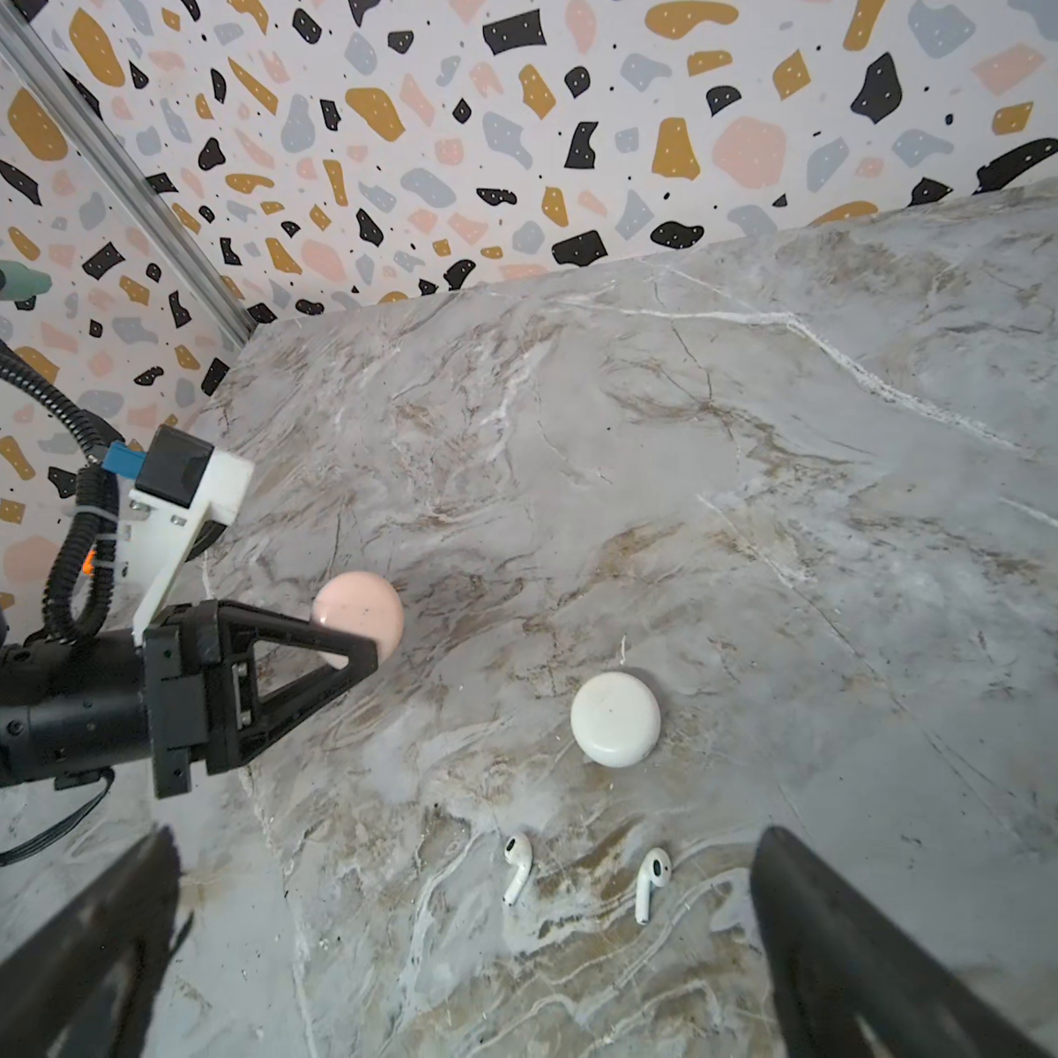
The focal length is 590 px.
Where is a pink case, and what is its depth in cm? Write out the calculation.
Position in the image: (357, 614)
Edge pixels: (325, 584), (402, 633)
Apparent size = √((402 - 325)² + (633 - 584)²) = 91 px
Actual size ≈ 4.8 cm
Depth = focal length · actual size / apparent size = 590 · 4.8 / 91 = 31.1 cm
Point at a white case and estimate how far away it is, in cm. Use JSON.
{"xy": [615, 719], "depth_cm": 32.9}
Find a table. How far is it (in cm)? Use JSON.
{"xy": [915, 549], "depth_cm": 33.5}
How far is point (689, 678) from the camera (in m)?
0.347
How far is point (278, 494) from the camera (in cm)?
61.8
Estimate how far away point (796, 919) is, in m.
0.081
